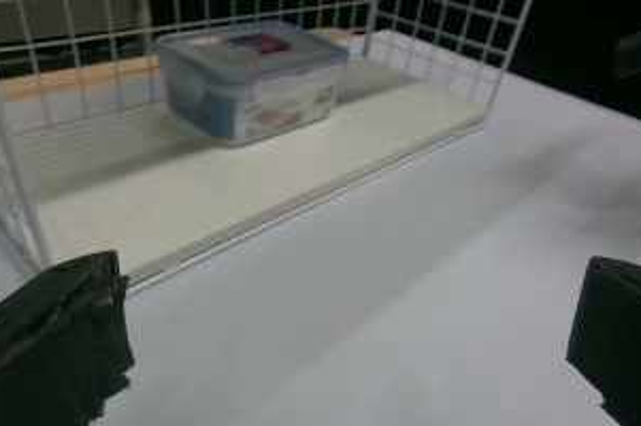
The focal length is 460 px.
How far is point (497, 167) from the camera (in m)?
0.375
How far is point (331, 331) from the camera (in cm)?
22.5
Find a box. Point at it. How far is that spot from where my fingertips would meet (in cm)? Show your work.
Where the fingertips would meet: pixel (344, 286), depth ≈ 11.4 cm
Box: pixel (252, 82), depth ≈ 28.7 cm
Ahead = object depth − fingertip depth = 28.7 − 11.4 = 17.3 cm
Right of the fingertips ≈ -4.2 cm
Down from the fingertips ≈ -11.6 cm
Total distance = √(ahead² + right² + down²) = √(17.3² + (-4.2)² + (-11.6)²) = 21.2 cm
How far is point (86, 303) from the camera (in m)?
0.076
